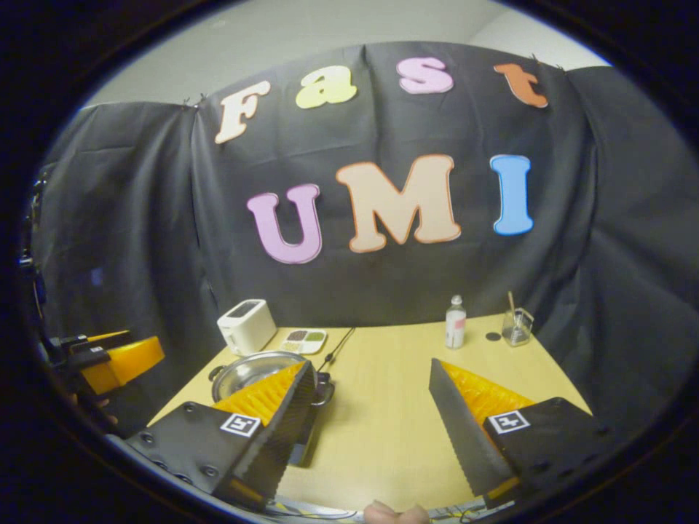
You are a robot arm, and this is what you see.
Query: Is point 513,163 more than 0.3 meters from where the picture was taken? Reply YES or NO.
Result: YES
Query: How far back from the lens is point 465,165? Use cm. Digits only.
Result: 62.4
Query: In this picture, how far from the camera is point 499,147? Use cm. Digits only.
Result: 57.1
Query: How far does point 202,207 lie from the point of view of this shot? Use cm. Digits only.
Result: 72.6
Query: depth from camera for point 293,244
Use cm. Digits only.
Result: 82.6
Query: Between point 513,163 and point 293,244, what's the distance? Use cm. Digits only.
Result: 84.3
